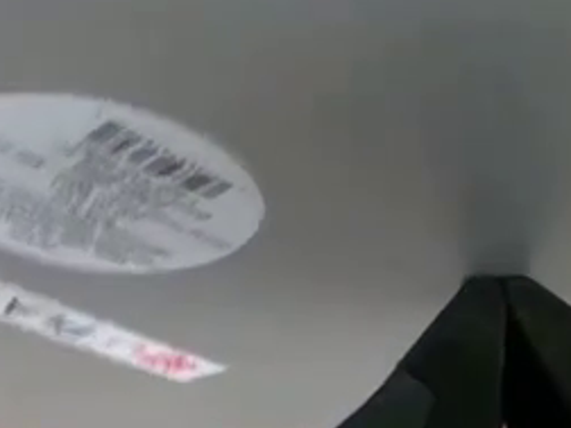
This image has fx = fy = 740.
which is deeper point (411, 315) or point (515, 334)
From the camera's viewpoint, the farther of point (411, 315) and point (515, 334) is point (411, 315).
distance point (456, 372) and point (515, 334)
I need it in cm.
The straight-line distance between point (456, 372) and point (515, 334) is 1.5 centimetres.
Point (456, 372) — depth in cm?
The distance between the lens and point (456, 372) is 7.3 centimetres.
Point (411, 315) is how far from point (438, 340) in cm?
The distance separating point (438, 340) and point (411, 315) is roughly 3.1 centimetres.
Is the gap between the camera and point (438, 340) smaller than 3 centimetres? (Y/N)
N
